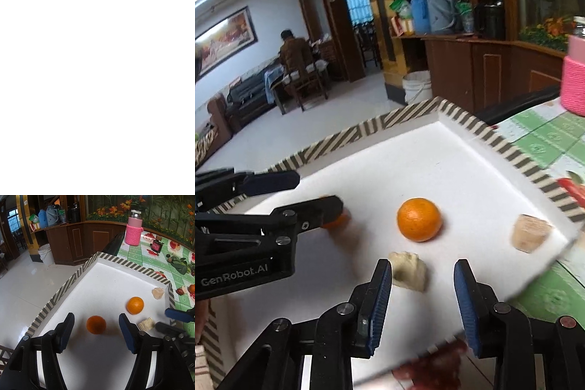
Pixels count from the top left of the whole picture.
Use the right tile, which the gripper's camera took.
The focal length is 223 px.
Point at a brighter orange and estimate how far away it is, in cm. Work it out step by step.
Position in the image: (419, 219)
Opposite edges: (396, 219), (443, 219)
Span in the image = 443 − 396 = 47 px
True span ≈ 3.6 cm
Distance from the camera = focal length × true span ÷ span in the image = 223 × 3.6 ÷ 47 = 17.1 cm
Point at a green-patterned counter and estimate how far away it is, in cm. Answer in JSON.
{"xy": [544, 141], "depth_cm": 25.9}
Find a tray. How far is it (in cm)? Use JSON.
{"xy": [446, 167], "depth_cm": 22.9}
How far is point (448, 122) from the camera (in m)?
0.262
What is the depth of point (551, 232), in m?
0.170
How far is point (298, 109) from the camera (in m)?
2.659
